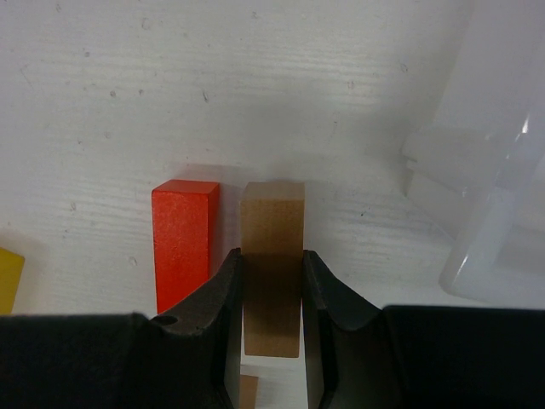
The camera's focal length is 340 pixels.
- Does the point at (100, 118) or the point at (364, 317) sit farther from the camera?
- The point at (100, 118).
- Looking at this photo, would you say the point at (107, 272) is nearer to the camera than the point at (484, 230)? Reply YES or NO.
- NO.
- How far is the point at (372, 193) from where the picture was taken in inches?
- 6.4 in.
- Under 4 in from the camera, the point at (309, 72)? Reply YES or NO.
- NO.
- How much distance separates the camera from the point at (8, 173) in inches?
- 6.5 in.
